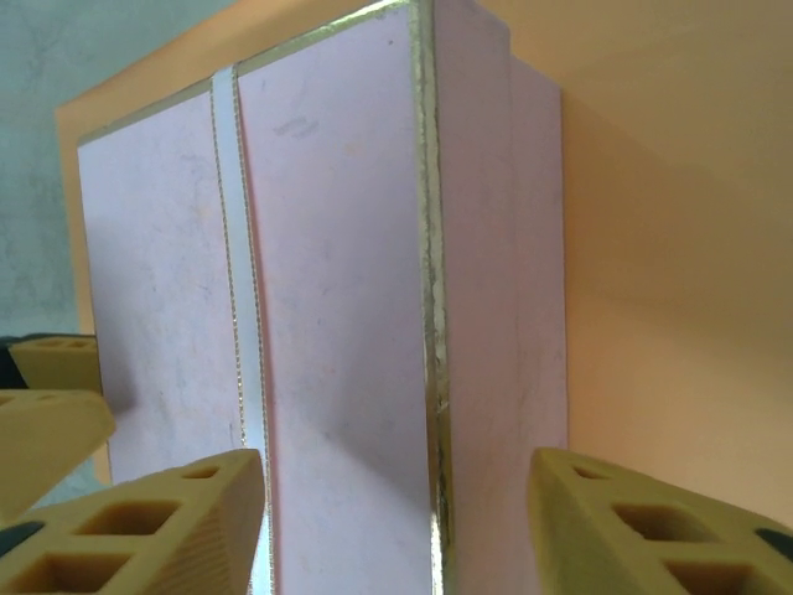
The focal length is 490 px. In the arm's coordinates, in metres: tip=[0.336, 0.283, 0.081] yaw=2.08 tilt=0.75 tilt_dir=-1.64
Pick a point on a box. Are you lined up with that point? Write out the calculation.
Box: pixel (324, 228)
Spot straight below the gripper: (397, 470)
Error right in the picture ≈ -0.014 m
Error up in the picture ≈ 0.047 m
Picture right, in the arm's axes = (cos(yaw), sin(yaw)) = (cos(2.08), sin(2.08)) = (-0.487, 0.873)
Picture up, in the arm's axes = (-sin(yaw), cos(yaw)) = (-0.873, -0.487)
Move = error right * picture right + error up * picture up = -0.014 * (-0.487, 0.873) + 0.047 * (-0.873, -0.487) = (-0.034, -0.035) m
New position = tip + move = (0.336, 0.283) + (-0.034, -0.035) = (0.302, 0.248) m
Distance to move = sqrt((-0.034)^2 + (-0.035)^2) = 0.049 m
Lined up (within 0.02 m)? 0.049 >= 0.02, so no
